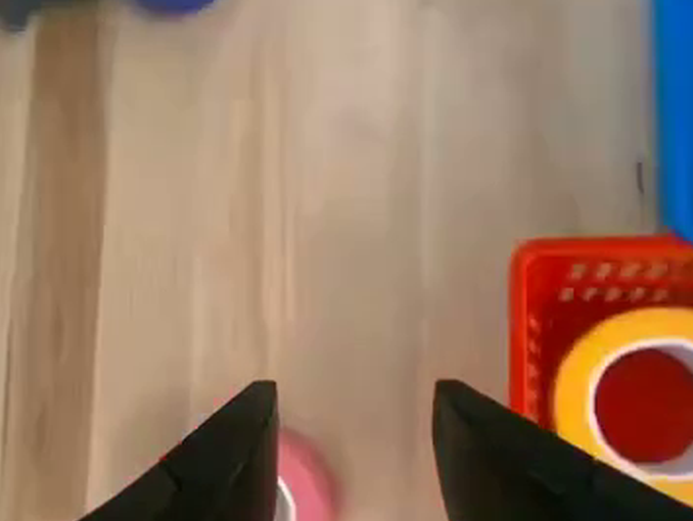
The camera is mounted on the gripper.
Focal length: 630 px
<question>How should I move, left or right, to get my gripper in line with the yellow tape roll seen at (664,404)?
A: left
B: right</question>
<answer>B</answer>
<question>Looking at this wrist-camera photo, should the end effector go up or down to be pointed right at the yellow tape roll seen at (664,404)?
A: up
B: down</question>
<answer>B</answer>
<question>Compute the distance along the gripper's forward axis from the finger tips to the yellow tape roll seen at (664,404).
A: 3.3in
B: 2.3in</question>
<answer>A</answer>
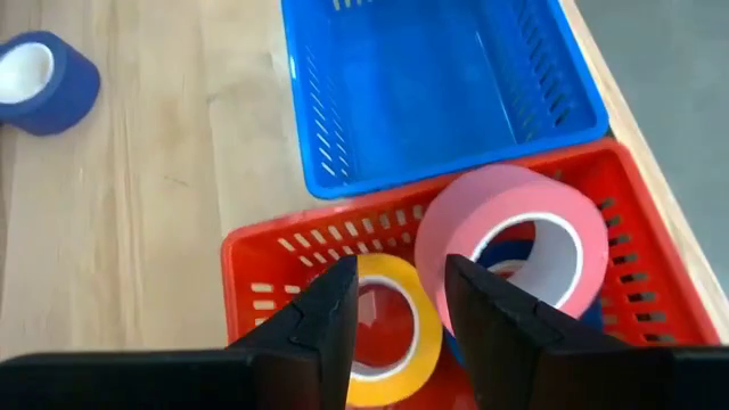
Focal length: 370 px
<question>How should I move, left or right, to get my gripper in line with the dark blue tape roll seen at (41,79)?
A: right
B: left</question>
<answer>B</answer>
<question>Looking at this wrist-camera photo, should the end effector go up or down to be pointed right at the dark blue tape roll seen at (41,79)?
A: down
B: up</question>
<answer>B</answer>
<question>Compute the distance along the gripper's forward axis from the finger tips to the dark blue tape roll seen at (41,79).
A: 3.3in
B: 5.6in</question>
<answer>B</answer>
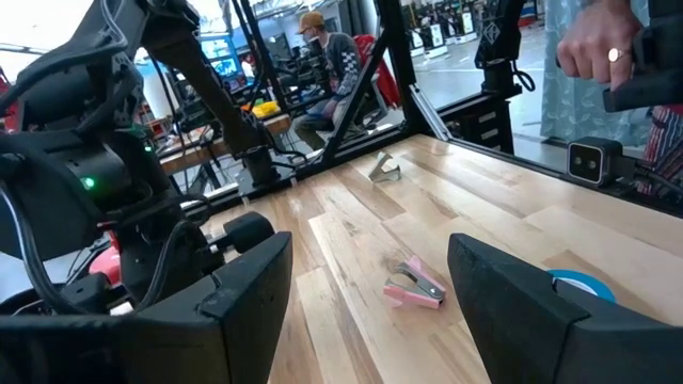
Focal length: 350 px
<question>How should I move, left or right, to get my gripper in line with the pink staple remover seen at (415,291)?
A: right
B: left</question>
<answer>A</answer>
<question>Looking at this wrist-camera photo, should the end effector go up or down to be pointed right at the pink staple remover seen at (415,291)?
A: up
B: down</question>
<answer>B</answer>
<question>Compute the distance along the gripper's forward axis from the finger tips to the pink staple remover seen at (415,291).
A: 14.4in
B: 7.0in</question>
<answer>B</answer>
